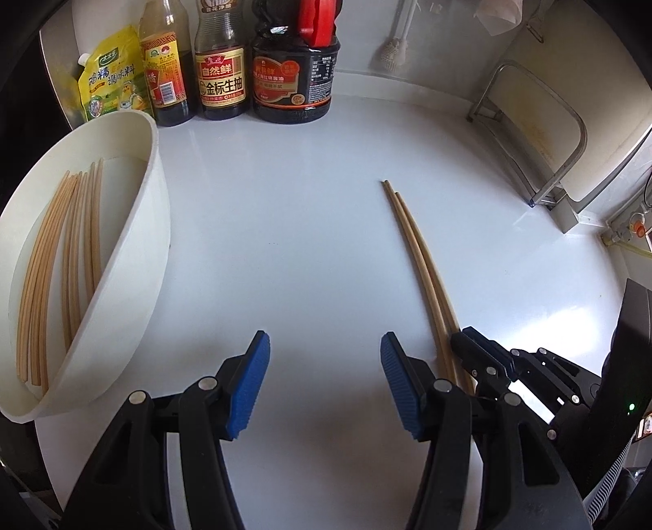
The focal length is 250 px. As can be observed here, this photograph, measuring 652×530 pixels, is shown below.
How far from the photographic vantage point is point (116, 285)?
0.294ft

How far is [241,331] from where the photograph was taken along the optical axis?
0.160 m

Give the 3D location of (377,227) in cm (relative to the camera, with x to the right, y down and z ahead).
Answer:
(4.5, -4.0, 21.1)

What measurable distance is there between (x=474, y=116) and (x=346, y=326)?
1.487 ft

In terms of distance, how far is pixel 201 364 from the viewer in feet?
0.479

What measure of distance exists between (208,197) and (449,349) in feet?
0.789

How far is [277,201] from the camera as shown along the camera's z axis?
0.686 feet

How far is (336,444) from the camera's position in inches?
5.35

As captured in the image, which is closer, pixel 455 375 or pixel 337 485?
pixel 337 485

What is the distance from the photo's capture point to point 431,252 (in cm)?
20.7

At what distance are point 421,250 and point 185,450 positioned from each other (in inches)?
8.16

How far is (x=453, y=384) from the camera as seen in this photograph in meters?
0.073

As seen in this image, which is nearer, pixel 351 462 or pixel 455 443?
pixel 455 443

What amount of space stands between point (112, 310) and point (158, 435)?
0.068 m

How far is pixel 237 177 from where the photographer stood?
0.217 metres

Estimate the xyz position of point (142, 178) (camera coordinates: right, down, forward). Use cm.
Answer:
(-17.2, -8.9, 17.5)

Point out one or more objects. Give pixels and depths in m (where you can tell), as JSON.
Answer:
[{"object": "yellow seasoning pouch", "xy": [110, 73]}, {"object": "white brush", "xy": [393, 53]}, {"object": "white oval tray", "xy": [159, 195], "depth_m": 0.129}, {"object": "cutting board", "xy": [541, 138]}]

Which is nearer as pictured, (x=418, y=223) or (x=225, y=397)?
(x=225, y=397)
